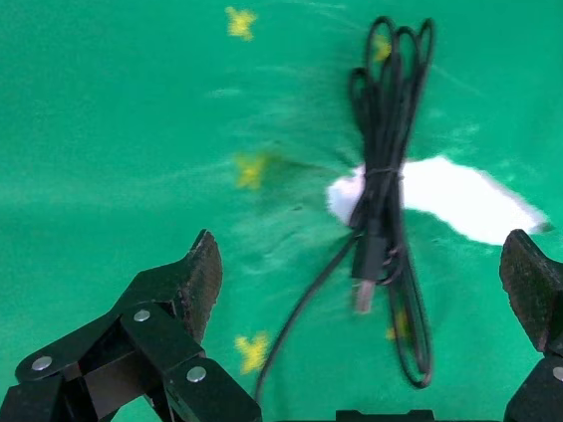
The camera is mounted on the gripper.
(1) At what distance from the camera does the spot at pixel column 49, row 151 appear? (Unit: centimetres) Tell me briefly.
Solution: I'd estimate 19.2 centimeters.
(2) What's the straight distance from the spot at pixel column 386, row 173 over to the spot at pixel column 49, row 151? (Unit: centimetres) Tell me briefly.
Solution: The distance is about 14.2 centimeters.
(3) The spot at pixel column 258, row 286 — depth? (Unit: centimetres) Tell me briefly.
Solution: I'd estimate 19.0 centimeters.
